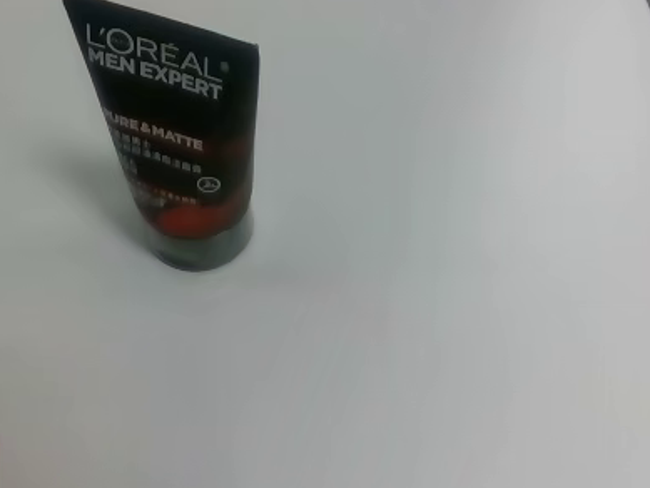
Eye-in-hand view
### Could you check which is nearer to the camera, the point at <293, 77> or the point at <157, 258>? Reply in plain English.
The point at <157, 258> sits closer.

### The point at <298, 376> and the point at <157, 258>: distance (mm)? Reply in plain English.
Straight line: 87 mm.

### Estimate the distance from the camera to the point at <24, 20>. (in mm) Reply in plain English.
The depth is 548 mm.

### Roughly how far is the point at <24, 20> from the point at <114, 54> in the actual scene (mm)? Reply in plain English.
~224 mm

### Give me the depth of the point at <431, 159>. (in mm) Reply in plain English.
That's 503 mm.

